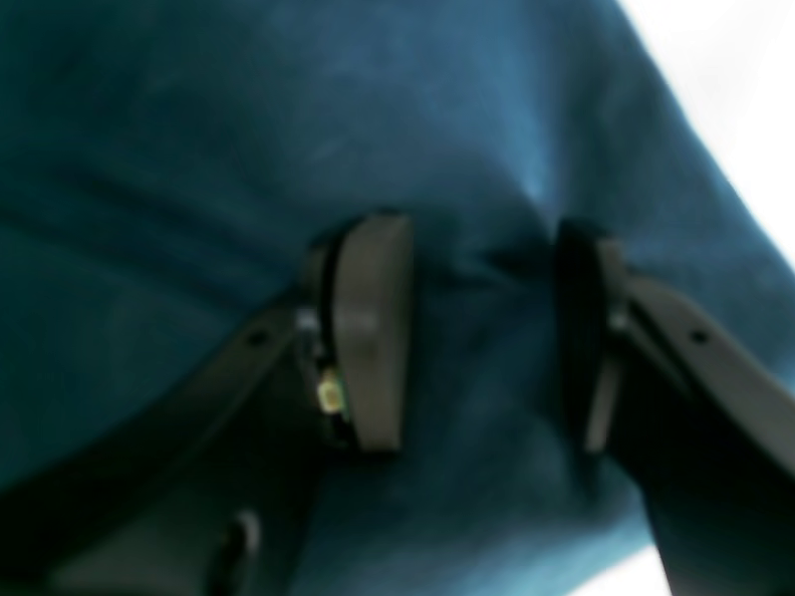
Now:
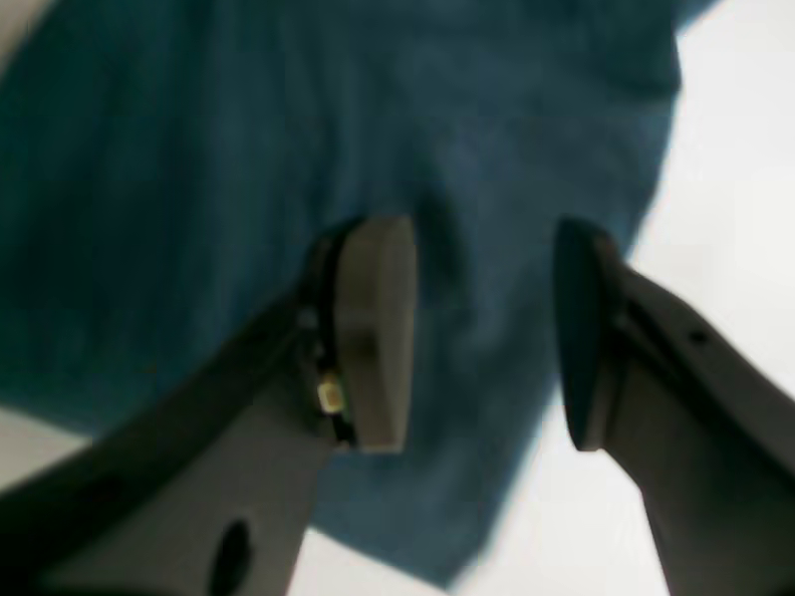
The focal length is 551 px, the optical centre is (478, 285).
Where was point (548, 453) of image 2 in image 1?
hidden
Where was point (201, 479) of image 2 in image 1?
on the gripper
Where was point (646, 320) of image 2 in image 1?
on the gripper
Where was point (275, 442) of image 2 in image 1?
on the gripper
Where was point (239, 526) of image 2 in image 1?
on the gripper
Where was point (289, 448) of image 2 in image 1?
on the gripper
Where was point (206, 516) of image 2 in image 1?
on the gripper
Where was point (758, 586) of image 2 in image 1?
on the gripper
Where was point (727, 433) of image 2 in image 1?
on the gripper
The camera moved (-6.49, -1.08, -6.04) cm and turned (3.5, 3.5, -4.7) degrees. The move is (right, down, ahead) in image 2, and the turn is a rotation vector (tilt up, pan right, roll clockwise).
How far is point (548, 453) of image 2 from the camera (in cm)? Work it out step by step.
In image 1: hidden, so can't triangulate
Estimated depth ≈ 21.1 cm
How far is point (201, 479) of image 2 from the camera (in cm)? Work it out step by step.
In image 1: it moves with the camera, so can't triangulate
Estimated depth ≈ 6.1 cm
